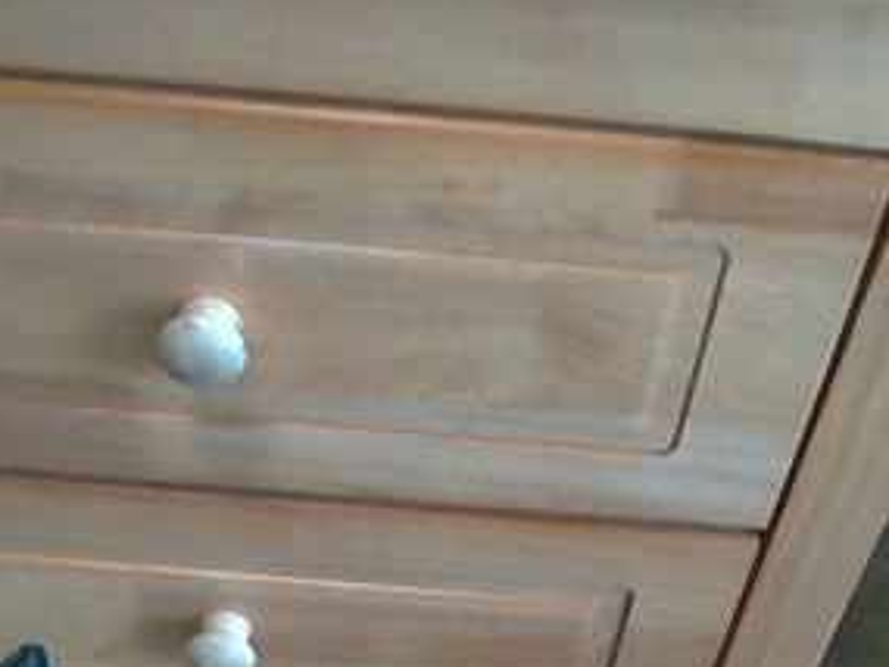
the round knob located at column 204, row 350 grasp width - 2.4 cm
line length the round knob located at column 204, row 350 to the drawer located at column 466, row 631 - 17.2 cm
